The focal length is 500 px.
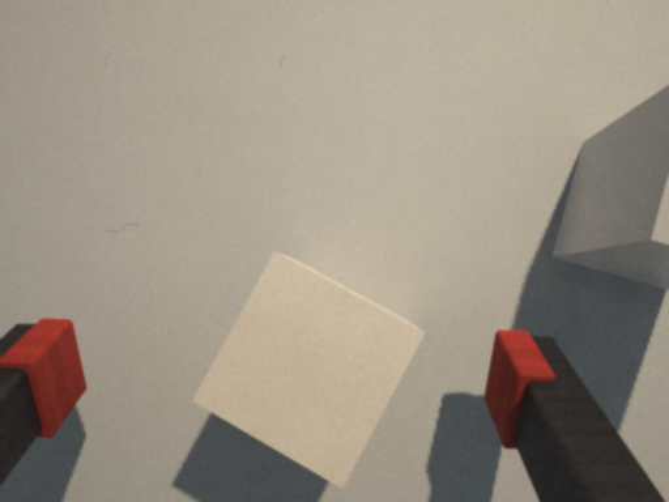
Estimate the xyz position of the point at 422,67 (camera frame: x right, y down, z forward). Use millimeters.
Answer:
(24, -49, 135)

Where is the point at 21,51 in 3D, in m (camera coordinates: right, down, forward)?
(-0.089, -0.056, 0.142)

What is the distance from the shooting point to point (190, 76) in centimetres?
13.9

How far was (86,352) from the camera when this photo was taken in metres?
0.14

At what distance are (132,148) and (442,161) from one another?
84 millimetres

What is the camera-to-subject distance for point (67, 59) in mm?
141

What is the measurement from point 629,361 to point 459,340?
0.04m

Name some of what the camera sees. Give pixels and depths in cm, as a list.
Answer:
- cube (309, 368): 9.8 cm

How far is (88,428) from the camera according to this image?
13.3 cm

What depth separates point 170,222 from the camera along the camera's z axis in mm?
136

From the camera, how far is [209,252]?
13.5cm

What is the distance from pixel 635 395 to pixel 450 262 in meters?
0.06

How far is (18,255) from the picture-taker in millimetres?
138

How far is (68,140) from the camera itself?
0.14m

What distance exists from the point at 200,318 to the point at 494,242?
3.14 inches
